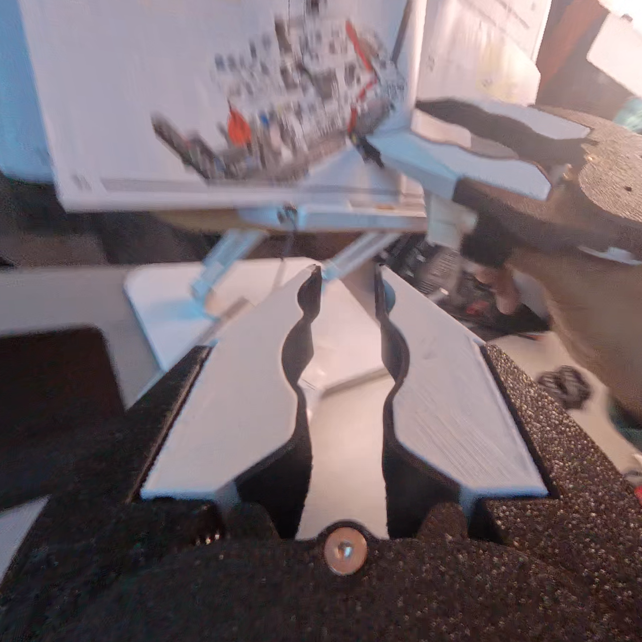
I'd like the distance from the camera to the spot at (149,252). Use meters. Maybe 1.372 meters.
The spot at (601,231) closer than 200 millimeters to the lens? Yes
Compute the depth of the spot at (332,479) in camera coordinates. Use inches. Maybe 11.0 inches.
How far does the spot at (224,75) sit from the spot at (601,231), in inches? 6.5 inches
